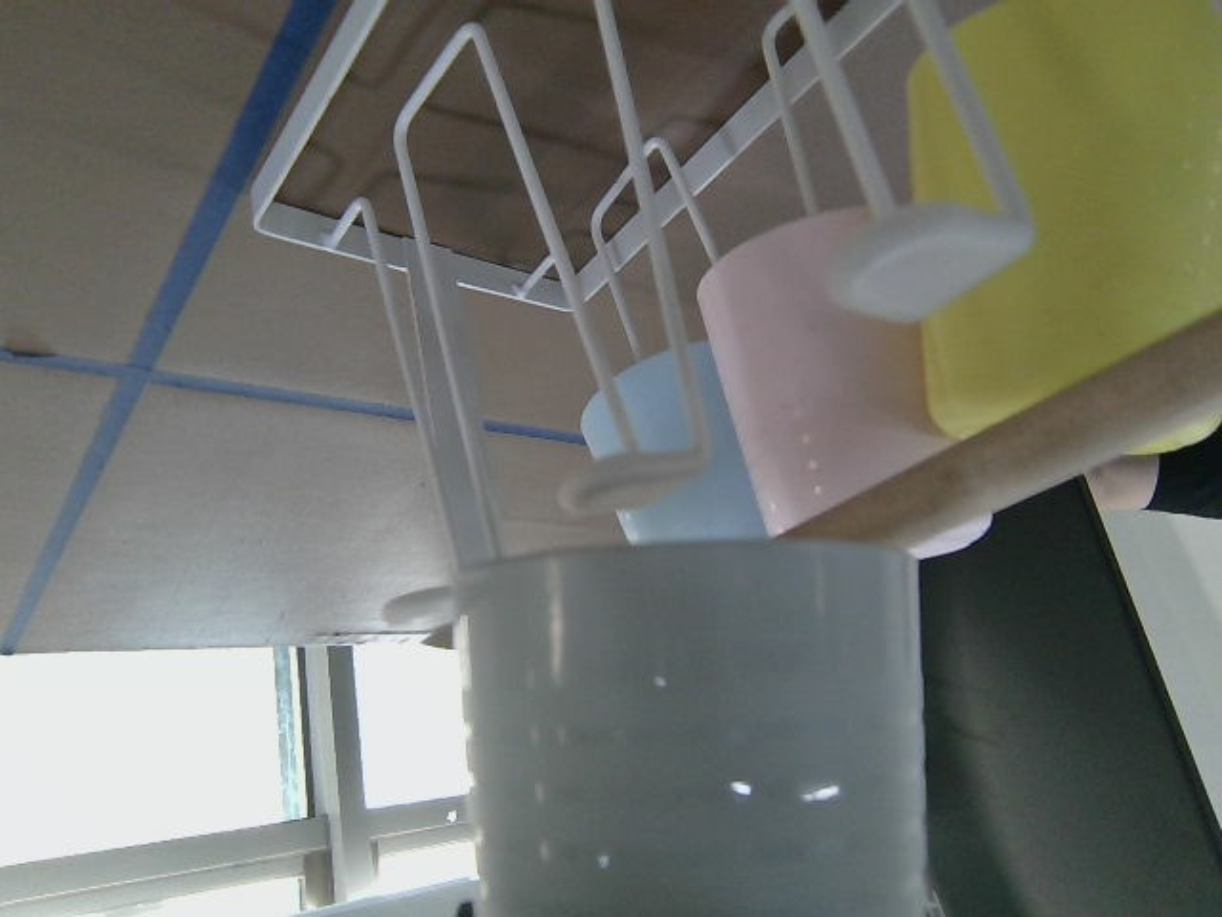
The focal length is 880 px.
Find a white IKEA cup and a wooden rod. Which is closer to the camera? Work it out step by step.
White IKEA cup: pixel (697, 740), depth ≈ 10.7 cm
Wooden rod: pixel (1165, 386), depth ≈ 12.8 cm
Compare the depths: 10.7 < 12.8
Closer: white IKEA cup
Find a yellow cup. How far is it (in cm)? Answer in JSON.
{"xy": [1100, 90], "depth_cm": 16.5}
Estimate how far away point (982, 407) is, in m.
0.179
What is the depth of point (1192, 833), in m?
0.474
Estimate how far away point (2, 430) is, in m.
0.380
